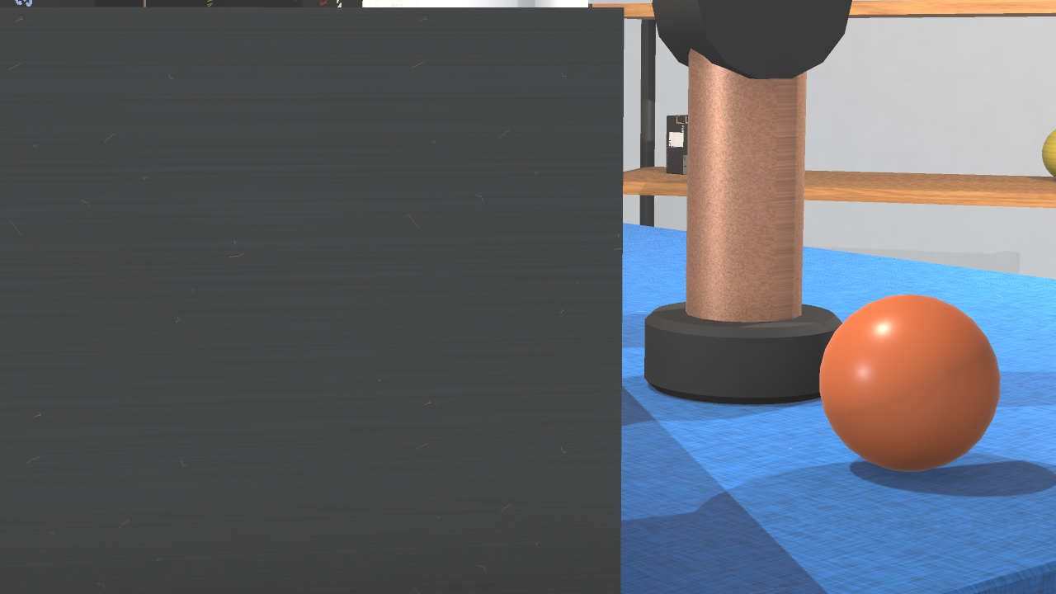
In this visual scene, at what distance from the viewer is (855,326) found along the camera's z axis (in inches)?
24.62

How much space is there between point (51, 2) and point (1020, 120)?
3.47m

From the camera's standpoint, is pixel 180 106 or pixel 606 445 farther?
pixel 606 445

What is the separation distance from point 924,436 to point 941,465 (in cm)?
2.5

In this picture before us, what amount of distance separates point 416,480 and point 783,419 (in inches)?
11.70

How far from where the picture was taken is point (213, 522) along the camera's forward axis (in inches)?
18.12

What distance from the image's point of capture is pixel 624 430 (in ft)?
2.32

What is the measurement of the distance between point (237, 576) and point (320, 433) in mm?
46

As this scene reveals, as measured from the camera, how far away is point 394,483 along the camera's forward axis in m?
0.47

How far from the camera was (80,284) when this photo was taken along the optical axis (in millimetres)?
446

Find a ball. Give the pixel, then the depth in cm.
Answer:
[909, 383], 60.5 cm

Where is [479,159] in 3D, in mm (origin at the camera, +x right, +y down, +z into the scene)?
(-13, -37, 456)

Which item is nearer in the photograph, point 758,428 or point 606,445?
point 606,445

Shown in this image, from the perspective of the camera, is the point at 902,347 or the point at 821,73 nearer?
the point at 902,347

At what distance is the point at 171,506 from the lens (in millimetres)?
458

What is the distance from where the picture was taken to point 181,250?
448 millimetres

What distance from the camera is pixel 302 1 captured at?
2.225 ft

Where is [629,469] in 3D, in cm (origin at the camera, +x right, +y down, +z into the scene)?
(3.8, 6.6, 64.3)
